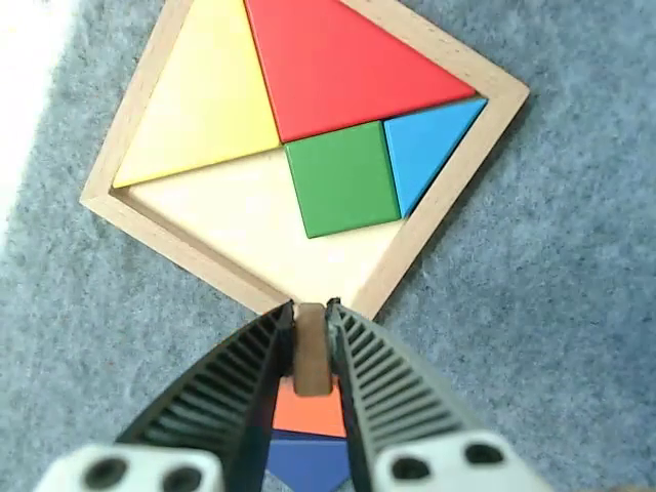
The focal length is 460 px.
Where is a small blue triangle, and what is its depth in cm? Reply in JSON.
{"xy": [426, 138], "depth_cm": 15.6}
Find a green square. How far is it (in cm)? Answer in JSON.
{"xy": [344, 179], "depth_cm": 16.3}
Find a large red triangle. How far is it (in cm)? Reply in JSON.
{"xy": [344, 60], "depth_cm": 15.4}
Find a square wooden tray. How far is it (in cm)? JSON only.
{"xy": [226, 215], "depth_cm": 17.9}
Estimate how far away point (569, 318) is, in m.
0.17
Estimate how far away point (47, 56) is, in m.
0.18
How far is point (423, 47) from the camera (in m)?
0.15
